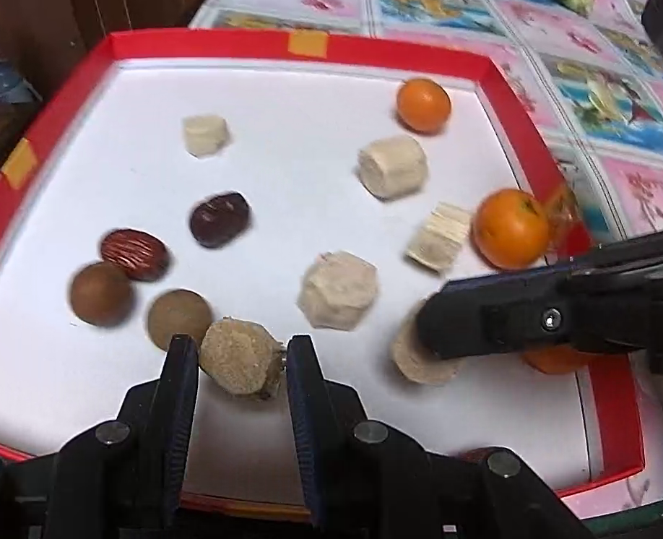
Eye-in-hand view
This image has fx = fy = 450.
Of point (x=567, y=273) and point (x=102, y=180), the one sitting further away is point (x=102, y=180).
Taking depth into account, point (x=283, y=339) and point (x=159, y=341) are 44 millimetres apart.
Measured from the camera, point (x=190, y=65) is 265 millimetres away.
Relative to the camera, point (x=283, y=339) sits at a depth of 157 millimetres.
